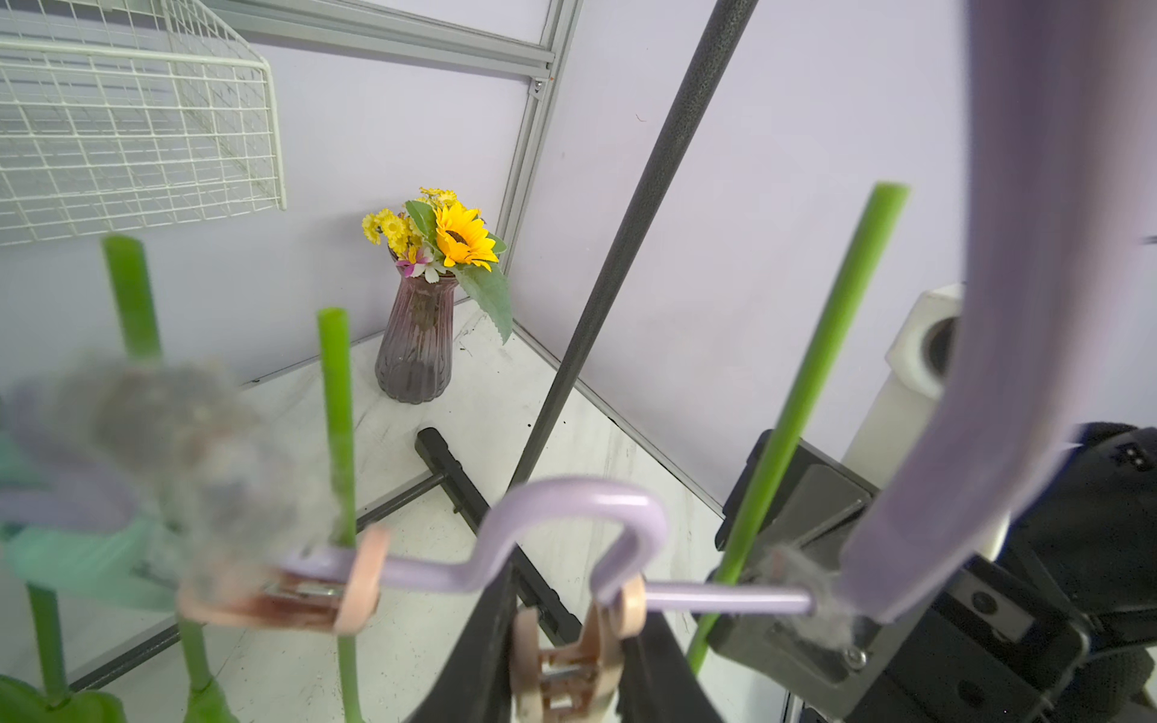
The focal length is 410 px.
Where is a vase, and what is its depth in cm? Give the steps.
Location: (411, 370)
Opposite edges: (383, 335), (451, 340)
Size in the image = sqrt((451 - 383)^2 + (340 - 335)^2) = 68 px
Actual size ≈ 8.9 cm
Distance = focal length * actual size / size in the image = 410 * 8.9 / 68 = 53.7 cm
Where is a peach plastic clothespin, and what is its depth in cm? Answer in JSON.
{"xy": [564, 681], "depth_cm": 8.0}
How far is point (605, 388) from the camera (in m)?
0.766
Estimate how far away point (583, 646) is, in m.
0.083
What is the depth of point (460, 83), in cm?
51.8
